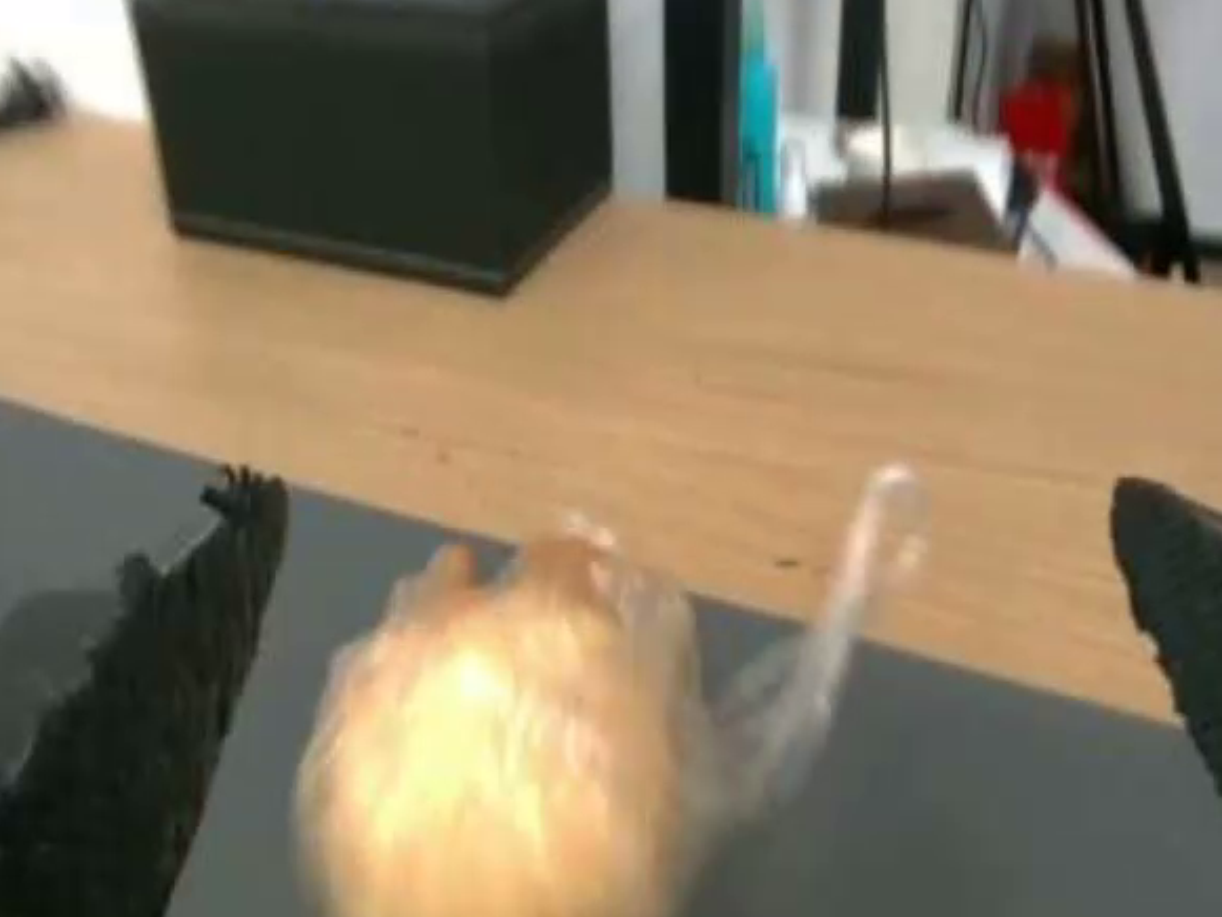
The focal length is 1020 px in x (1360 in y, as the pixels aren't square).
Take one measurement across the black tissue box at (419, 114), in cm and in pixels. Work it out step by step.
True span ≈ 21.9 cm
Edge pixels: (149, 103), (607, 122)
Apparent span = √((607 - 149)² + (122 - 103)²) = 458 px
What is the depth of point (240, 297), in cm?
47.3
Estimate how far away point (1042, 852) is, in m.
0.241
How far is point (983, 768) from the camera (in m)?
0.259
